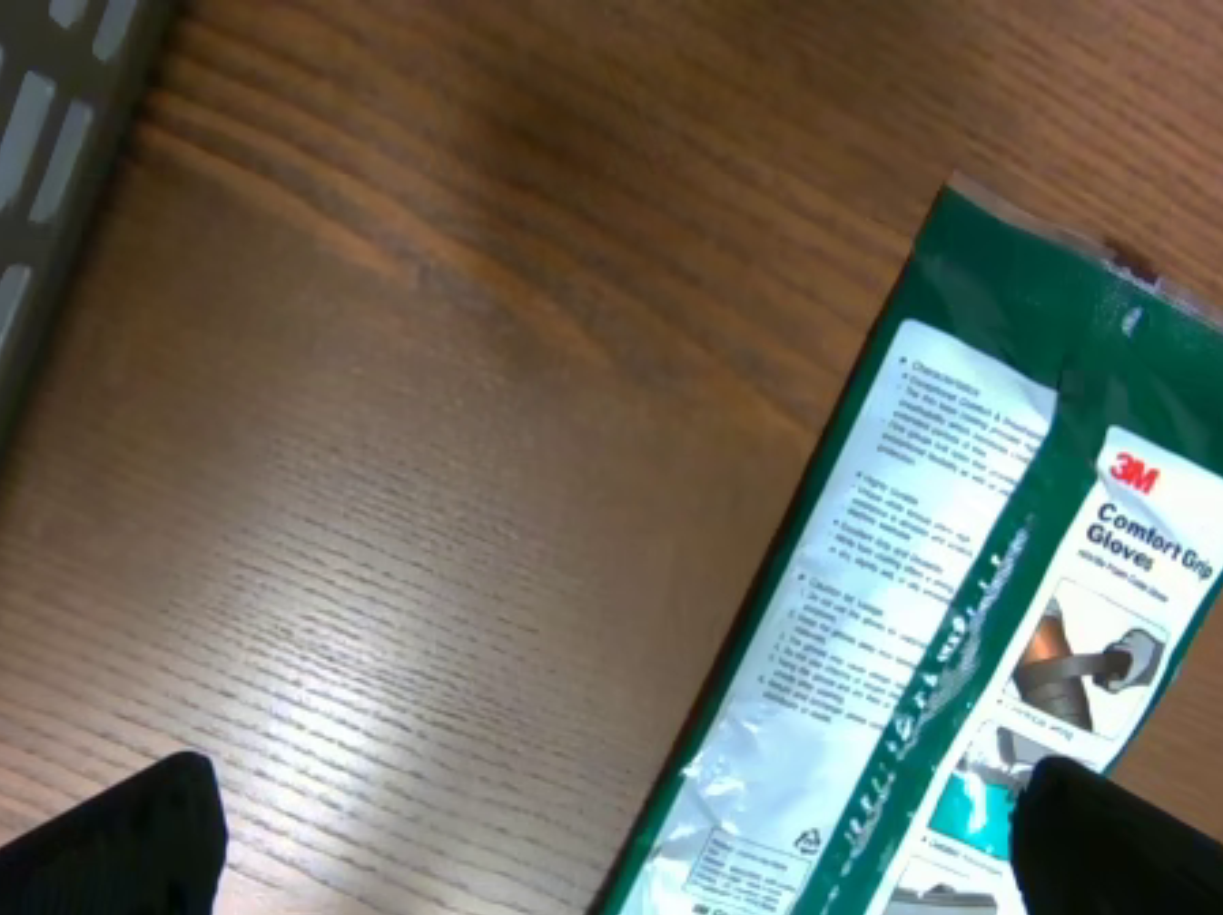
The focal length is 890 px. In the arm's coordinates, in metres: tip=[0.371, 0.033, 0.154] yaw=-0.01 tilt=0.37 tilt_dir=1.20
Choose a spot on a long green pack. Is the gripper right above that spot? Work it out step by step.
Long green pack: at (1069, 434)
Spot straight below the gripper: (530, 548)
Offset right in the image ~ 0.153 m
Offset up in the image ~ 0.036 m
Image right, in the arm's axes = (cos(yaw), sin(yaw)) = (cos(-0.01), sin(-0.01)) = (1.000, -0.010)
Image up, in the arm's axes = (-sin(yaw), cos(yaw)) = (0.010, 1.000)
Move = offset right * image right + offset up * image up = 0.153 * (1.000, -0.010) + 0.036 * (0.010, 1.000) = (0.153, 0.034) m
Goal = tip + move = (0.371, 0.033) + (0.153, 0.034) = (0.524, 0.067) m
Length of the move = sqrt(0.153**2 + 0.034**2) = 0.157 m
Lined up (within 0.02 m)? 0.157 >= 0.02, so no
